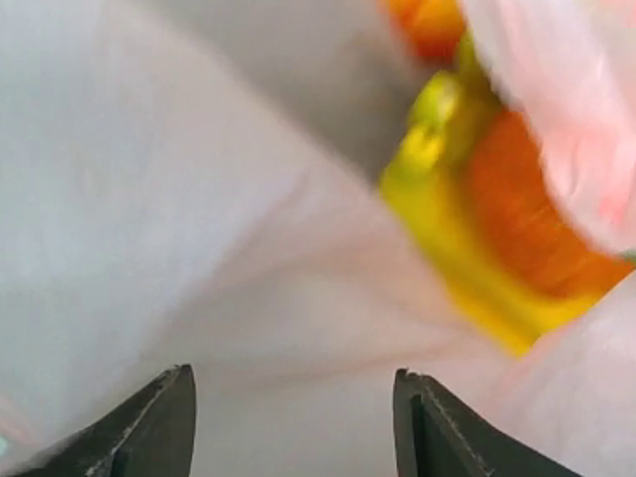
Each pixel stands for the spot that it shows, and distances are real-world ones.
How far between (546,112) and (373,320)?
96mm

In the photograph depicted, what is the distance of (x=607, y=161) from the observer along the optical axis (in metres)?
0.162

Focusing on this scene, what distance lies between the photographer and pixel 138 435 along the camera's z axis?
10.2cm

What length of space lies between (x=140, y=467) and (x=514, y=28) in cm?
12.0

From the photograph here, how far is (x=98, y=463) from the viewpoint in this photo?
8.9cm

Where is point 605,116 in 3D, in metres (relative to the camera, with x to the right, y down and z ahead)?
(0.066, -0.028, 0.161)

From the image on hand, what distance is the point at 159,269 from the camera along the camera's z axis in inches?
7.91

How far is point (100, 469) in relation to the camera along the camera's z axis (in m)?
0.088

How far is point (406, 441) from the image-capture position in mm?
140

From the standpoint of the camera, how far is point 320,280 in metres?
0.226

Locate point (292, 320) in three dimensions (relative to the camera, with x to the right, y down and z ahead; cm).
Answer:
(-0.8, 2.7, 22.1)

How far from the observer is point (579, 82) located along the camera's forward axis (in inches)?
6.26

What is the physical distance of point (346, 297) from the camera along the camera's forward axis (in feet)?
0.753

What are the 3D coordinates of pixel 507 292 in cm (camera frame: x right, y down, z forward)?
(6.9, 2.0, 25.0)
